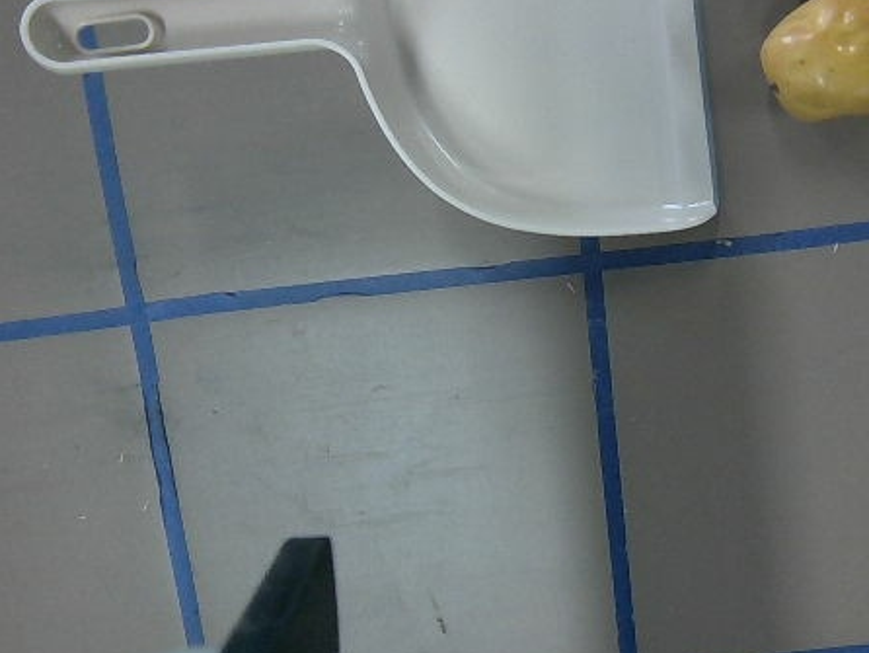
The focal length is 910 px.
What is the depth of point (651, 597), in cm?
50.4
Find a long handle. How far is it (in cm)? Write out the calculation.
Position in the image: (189, 28)
Opposite edges: (22, 37), (352, 8)
Span in pixels = √((352 − 22)² + (37 − 8)²) = 331 px
Physical span ≈ 13.1 cm
Distance = focal length × physical span ÷ span in pixels = 910 × 13.1 ÷ 331 = 36.0 cm
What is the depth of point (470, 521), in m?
0.495
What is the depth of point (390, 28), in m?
0.441
